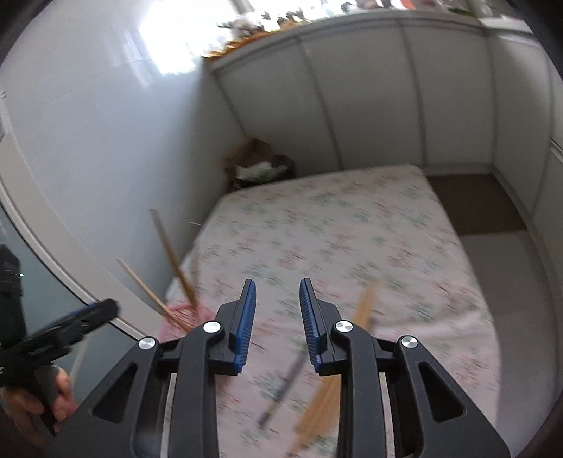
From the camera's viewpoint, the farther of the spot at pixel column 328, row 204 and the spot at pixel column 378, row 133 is the spot at pixel column 378, row 133.
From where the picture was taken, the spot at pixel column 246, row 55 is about 65 cm away.
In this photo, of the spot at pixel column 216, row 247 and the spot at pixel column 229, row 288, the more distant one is the spot at pixel column 216, row 247.
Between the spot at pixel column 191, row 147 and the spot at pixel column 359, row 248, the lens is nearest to the spot at pixel column 359, row 248.
